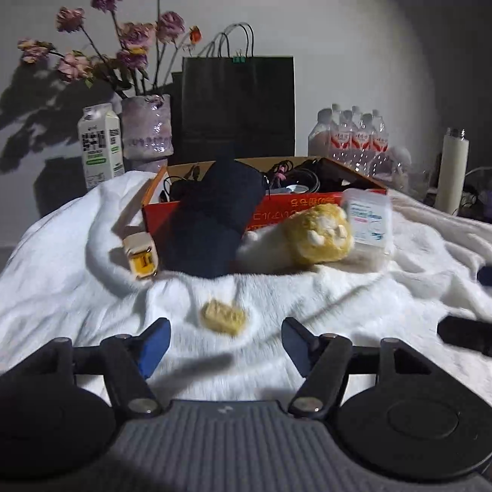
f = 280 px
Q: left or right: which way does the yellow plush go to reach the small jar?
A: left
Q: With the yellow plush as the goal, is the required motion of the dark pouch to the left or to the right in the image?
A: right
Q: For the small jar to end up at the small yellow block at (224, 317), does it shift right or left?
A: right
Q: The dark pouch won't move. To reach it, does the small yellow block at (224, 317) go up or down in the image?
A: up
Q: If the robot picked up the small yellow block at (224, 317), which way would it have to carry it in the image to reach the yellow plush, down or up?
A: up
